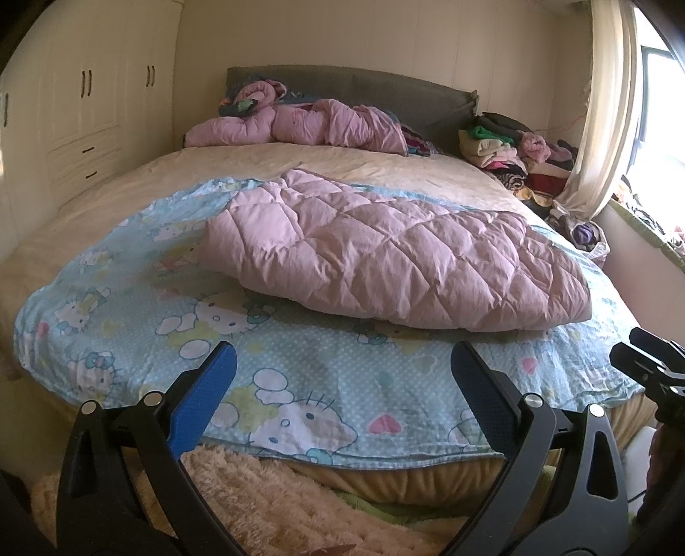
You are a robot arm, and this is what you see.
3D distance between the spot at (206, 148) and the spot at (230, 138) (feet) = 0.5
3D distance between the spot at (305, 78) and the spot at (449, 288) (feet) = 7.1
3D distance between the spot at (236, 323) and the spot at (244, 140) (feet) = 4.6
the spot at (236, 323) compared to the spot at (305, 78), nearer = spot at (236, 323)
